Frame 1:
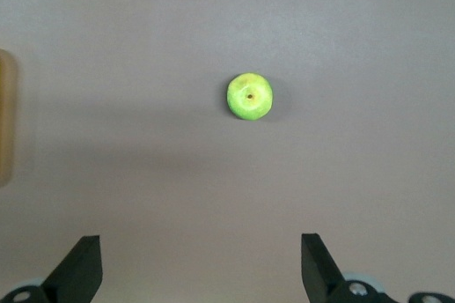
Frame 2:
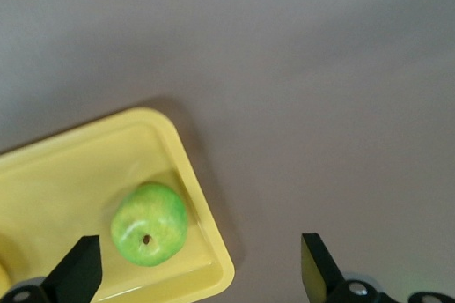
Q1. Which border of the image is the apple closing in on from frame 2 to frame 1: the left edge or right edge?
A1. Right edge

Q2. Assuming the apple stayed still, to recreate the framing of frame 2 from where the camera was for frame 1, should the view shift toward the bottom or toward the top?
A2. Toward the top

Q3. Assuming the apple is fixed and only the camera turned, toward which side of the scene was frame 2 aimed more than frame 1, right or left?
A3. Right

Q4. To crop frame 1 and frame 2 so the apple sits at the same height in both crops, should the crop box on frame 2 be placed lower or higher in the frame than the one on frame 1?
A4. Lower

